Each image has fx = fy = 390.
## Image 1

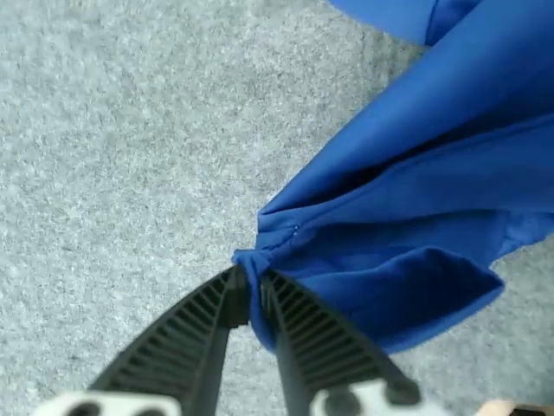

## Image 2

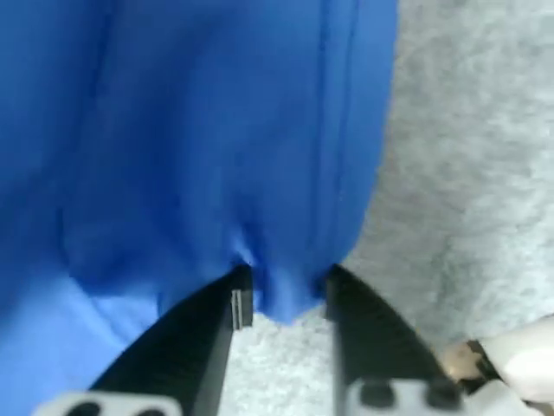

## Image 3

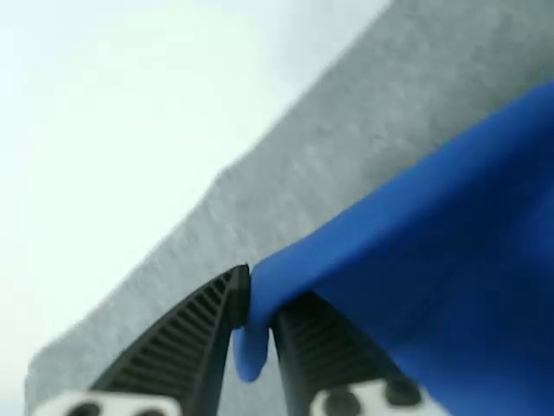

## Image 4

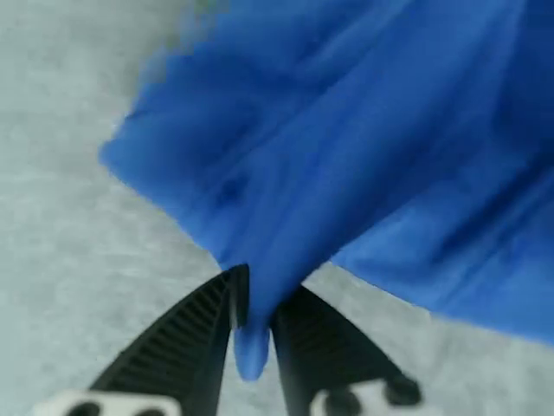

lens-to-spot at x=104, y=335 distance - 25.0 centimeters
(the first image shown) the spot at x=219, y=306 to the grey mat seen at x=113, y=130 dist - 18.6 centimeters
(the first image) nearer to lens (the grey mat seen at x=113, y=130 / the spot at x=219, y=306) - The spot at x=219, y=306
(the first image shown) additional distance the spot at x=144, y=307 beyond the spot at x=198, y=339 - 16.7 centimeters
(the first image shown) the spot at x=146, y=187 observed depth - 25.0 centimeters
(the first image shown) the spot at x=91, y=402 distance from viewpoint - 7.2 centimeters
